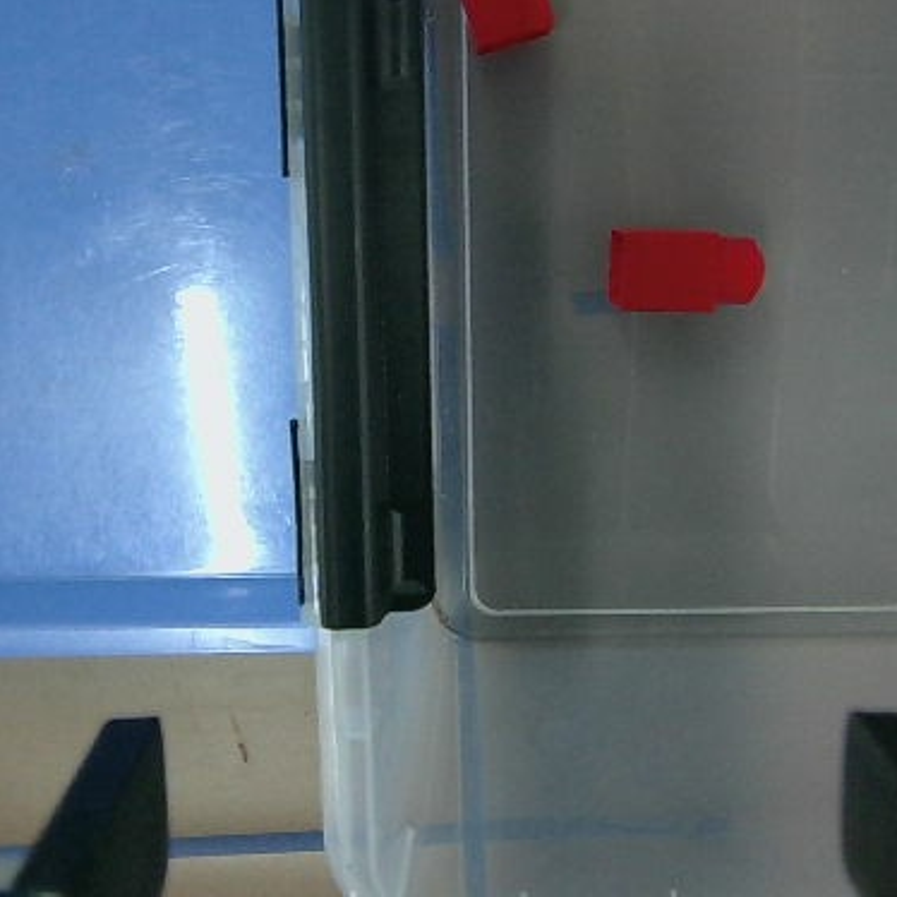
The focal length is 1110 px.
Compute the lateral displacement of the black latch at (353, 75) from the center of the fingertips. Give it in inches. left by 1.2
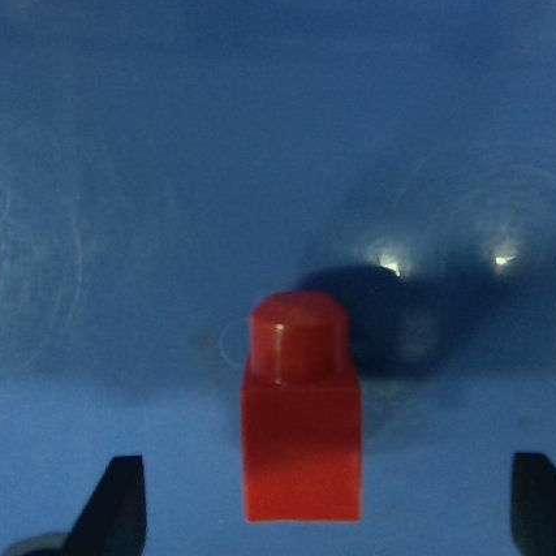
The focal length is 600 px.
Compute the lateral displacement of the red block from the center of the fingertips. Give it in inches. left by 0.3
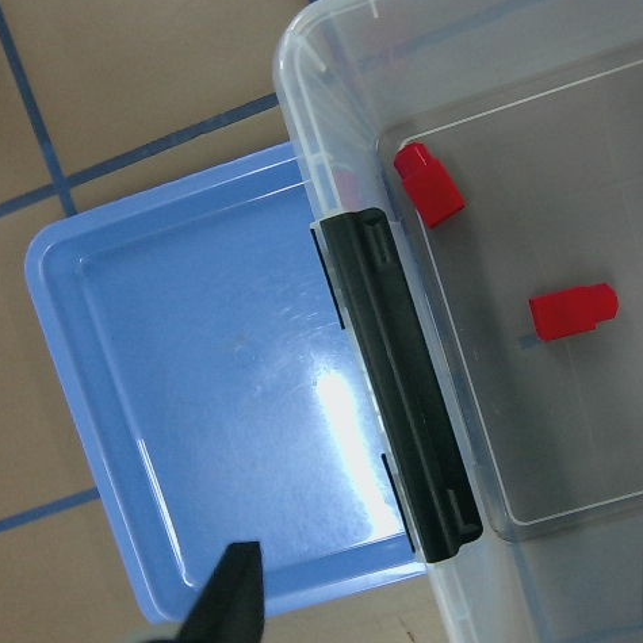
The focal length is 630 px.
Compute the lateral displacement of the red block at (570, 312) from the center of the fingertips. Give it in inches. right by 4.0
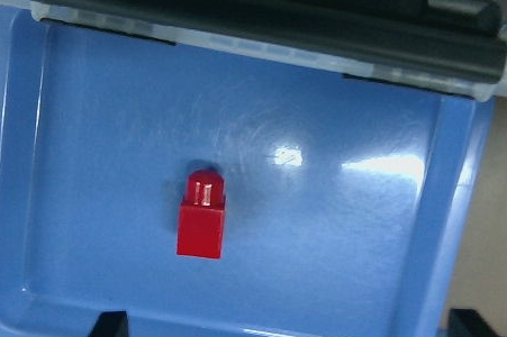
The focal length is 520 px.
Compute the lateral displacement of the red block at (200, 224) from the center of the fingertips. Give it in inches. left by 1.8
